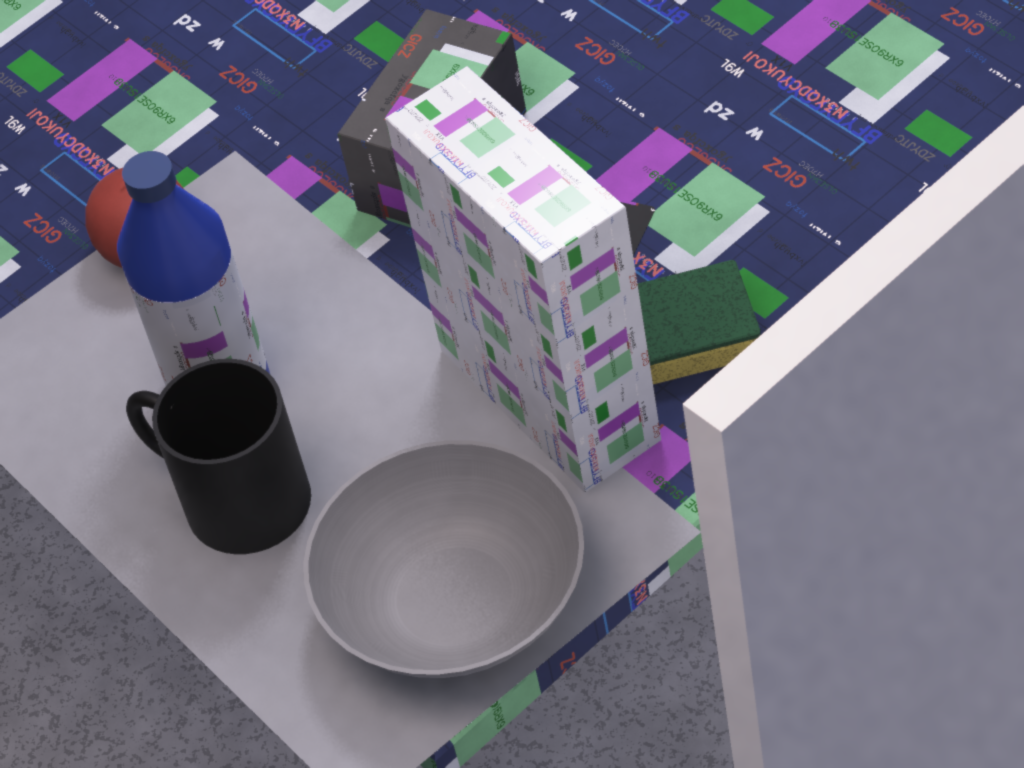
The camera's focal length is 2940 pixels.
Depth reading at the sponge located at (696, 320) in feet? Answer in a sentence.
Measured from the camera, the sponge located at (696, 320) is 6.1 feet away.
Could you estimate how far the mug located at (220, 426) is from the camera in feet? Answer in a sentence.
The scene depth at the mug located at (220, 426) is 6.0 feet.
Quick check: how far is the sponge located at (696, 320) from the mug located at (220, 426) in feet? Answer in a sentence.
Measured in 3D, the distance from the sponge located at (696, 320) to the mug located at (220, 426) is 1.0 feet.
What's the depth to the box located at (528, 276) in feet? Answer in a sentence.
Seen from the camera, the box located at (528, 276) lies at a depth of 5.5 feet.
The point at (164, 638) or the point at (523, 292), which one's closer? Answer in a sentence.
Looking at the point at (523, 292) and the point at (164, 638), what sits nearer the lens is the point at (523, 292).
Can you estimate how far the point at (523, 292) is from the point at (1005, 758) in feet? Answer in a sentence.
The straight-line distance between the point at (1005, 758) and the point at (523, 292) is 1.3 feet.
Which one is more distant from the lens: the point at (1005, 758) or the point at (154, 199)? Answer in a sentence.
Of the point at (1005, 758) and the point at (154, 199), the one with the larger depth is the point at (154, 199).
